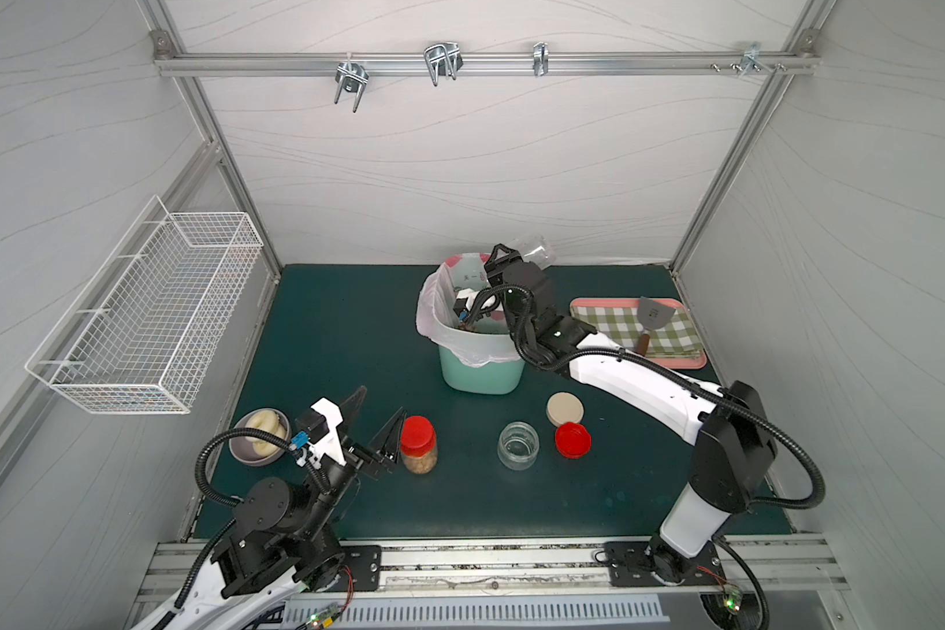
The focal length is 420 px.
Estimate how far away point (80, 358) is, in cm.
58.6
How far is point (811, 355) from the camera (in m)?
0.802
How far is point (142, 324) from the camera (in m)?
0.701
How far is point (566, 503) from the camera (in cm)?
82.7
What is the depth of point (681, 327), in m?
1.092
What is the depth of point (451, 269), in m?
0.901
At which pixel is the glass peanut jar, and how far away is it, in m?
(518, 443), 0.904 m
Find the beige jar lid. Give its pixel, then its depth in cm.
(564, 407), 94.2 cm
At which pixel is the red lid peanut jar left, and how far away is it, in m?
(417, 444), 0.773 m
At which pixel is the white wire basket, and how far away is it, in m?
(154, 327), 0.702 m
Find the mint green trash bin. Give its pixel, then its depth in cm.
(504, 376), 93.3 cm
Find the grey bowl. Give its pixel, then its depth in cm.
(244, 450), 85.4 cm
